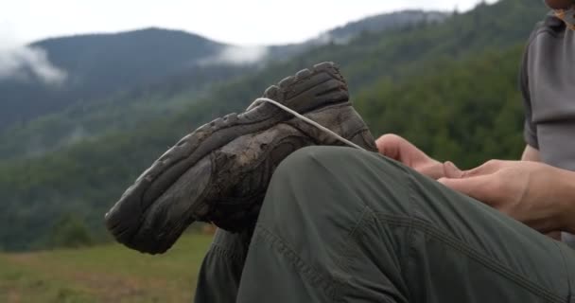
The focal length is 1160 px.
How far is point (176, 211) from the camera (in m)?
1.162
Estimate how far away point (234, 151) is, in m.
1.213
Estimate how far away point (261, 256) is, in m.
1.014
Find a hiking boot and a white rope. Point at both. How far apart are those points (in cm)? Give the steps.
Hiking boot: pixel (235, 161), depth ≈ 120.8 cm
White rope: pixel (309, 121), depth ≈ 127.2 cm
Gap in the image plane ≈ 9.0 cm
Depth gap = 127.2 - 120.8 = 6.4 cm
Total distance = √(gap in the image plane² + depth gap²) = √(9.0² + 6.4²) = 11.0 cm
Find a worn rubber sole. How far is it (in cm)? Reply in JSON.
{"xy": [215, 138], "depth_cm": 121.1}
